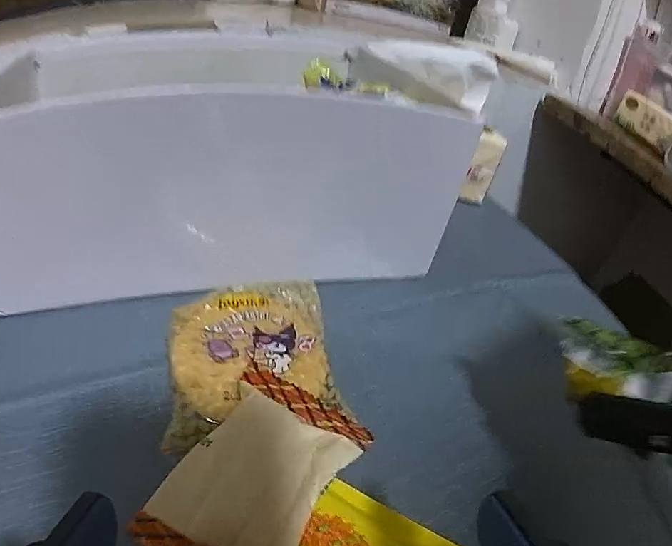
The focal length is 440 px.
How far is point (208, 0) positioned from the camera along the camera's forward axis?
66.3 cm

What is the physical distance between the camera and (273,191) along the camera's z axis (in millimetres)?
220

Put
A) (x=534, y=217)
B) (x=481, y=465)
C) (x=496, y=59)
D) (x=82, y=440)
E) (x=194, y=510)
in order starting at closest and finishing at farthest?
(x=194, y=510)
(x=82, y=440)
(x=481, y=465)
(x=496, y=59)
(x=534, y=217)

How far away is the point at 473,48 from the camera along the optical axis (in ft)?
2.304

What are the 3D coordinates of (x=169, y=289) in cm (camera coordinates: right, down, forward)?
(-9.3, 0.7, 23.5)

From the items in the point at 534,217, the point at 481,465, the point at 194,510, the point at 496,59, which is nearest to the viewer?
the point at 194,510

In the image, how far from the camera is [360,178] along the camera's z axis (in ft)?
0.764

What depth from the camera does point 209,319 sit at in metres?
0.203

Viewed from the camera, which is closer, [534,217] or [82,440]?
[82,440]

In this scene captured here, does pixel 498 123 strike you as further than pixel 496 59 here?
No

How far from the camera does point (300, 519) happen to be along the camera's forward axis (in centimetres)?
13.2

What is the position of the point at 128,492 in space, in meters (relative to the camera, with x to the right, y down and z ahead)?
(-0.083, 0.085, 0.144)

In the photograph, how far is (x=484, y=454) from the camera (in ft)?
0.650

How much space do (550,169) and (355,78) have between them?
0.548 metres

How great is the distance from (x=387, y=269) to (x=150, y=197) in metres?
0.155

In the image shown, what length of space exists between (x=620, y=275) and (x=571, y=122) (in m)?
0.791

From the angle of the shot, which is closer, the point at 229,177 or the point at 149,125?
the point at 149,125

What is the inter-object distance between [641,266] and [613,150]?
763 mm

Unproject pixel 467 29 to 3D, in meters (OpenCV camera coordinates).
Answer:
(0.267, -0.507, 0.767)

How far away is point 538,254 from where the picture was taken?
0.388m

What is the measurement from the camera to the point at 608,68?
0.643m

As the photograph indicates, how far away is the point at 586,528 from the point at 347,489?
0.136 meters

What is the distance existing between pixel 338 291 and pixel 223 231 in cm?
8.2
